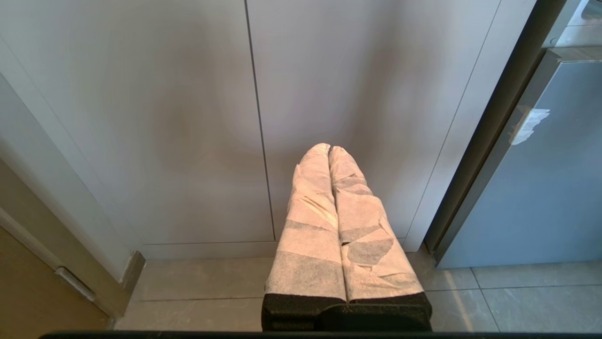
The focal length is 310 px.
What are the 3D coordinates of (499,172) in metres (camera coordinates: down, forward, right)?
(0.001, 0.763, 0.498)

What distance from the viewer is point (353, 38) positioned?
0.602 metres

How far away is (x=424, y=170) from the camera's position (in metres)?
0.872

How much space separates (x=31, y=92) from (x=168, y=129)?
0.274 meters

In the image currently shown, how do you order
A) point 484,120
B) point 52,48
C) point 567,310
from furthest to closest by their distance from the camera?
point 567,310 > point 484,120 > point 52,48

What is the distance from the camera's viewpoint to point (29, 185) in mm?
679

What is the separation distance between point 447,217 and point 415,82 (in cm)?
53.0

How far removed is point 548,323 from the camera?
1001 mm

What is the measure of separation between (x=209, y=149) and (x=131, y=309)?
68.0 centimetres

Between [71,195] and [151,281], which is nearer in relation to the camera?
[71,195]

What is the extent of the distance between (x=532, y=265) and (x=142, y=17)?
1433mm

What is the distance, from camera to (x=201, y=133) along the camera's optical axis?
0.758 m

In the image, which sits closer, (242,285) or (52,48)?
(52,48)

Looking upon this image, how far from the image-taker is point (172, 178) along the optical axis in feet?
2.834

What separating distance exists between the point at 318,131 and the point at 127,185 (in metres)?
0.563

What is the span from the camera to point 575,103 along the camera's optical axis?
2.044 ft

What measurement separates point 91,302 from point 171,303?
0.787 feet

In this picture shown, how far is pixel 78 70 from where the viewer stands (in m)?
0.626

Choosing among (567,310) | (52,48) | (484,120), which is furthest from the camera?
(567,310)

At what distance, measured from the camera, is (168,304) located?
41.79 inches

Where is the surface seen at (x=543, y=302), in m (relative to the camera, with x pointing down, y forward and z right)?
(0.446, 1.043, 0.835)

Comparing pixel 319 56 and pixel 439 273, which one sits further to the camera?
pixel 439 273

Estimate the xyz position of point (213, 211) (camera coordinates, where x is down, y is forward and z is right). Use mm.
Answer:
(124, 978, -271)
